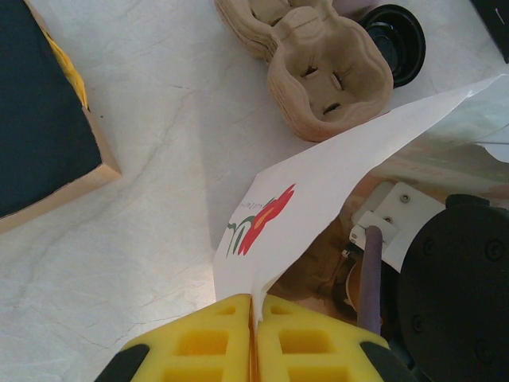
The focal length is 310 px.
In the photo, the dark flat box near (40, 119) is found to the left of the gripper.
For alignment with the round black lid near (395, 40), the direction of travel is right.
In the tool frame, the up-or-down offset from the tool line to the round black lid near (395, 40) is 2.9 inches up.
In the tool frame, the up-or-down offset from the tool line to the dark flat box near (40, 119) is 0.2 inches up.
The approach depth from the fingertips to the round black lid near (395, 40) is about 13.3 inches.
